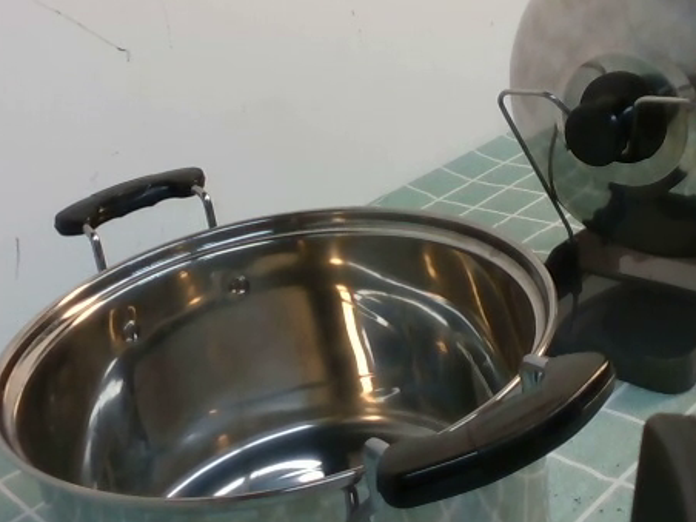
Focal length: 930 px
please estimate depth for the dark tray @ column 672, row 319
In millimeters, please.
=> Close to 584mm.
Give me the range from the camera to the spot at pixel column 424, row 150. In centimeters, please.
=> Its depth is about 87.5cm.
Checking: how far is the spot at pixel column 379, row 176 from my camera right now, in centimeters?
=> The camera is 84.1cm from the spot at pixel column 379, row 176.
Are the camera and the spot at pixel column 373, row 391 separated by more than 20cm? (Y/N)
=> Y
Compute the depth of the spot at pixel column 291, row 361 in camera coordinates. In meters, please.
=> Somewhere near 0.511m.
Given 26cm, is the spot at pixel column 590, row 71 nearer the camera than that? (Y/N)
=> N
